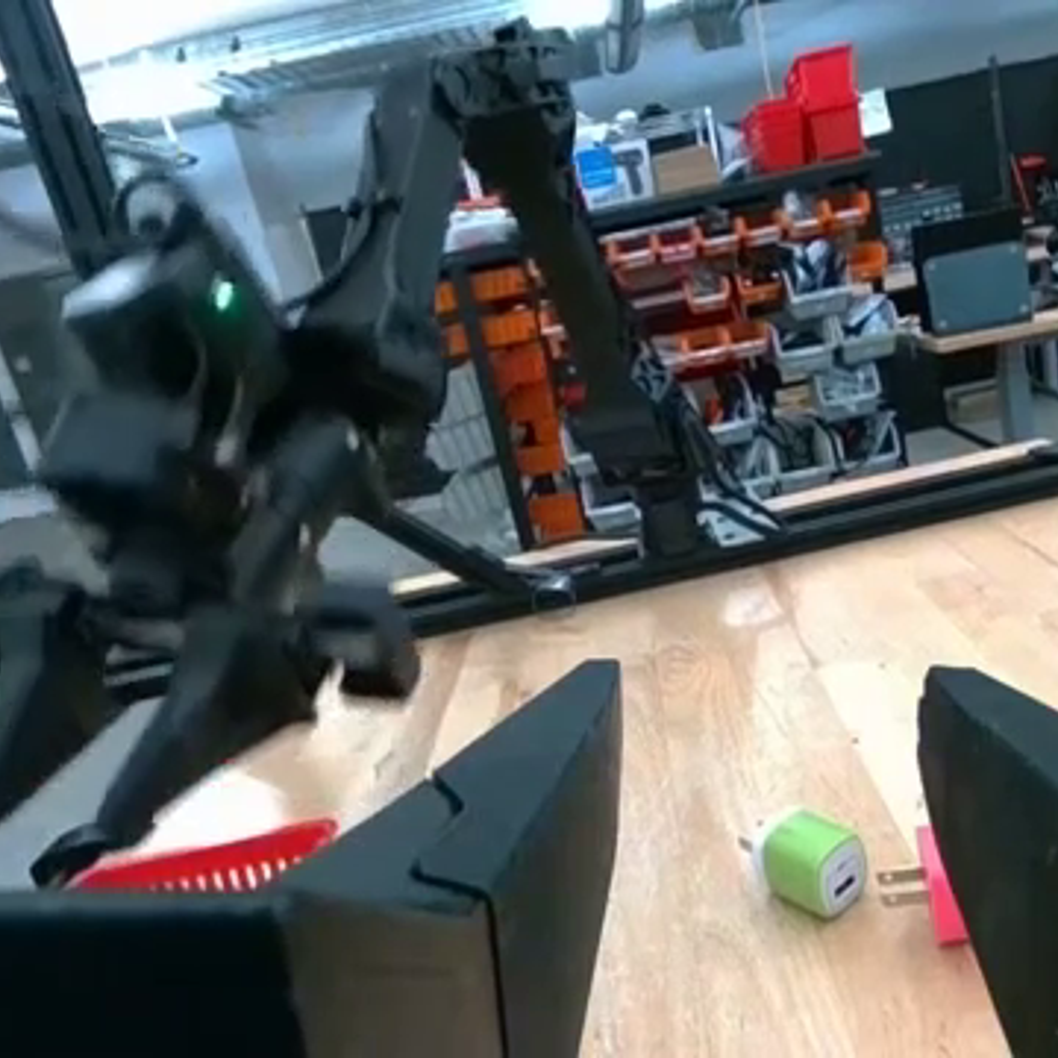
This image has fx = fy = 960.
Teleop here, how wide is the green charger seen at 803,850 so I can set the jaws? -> about 43mm
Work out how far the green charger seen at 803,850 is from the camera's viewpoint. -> about 359mm
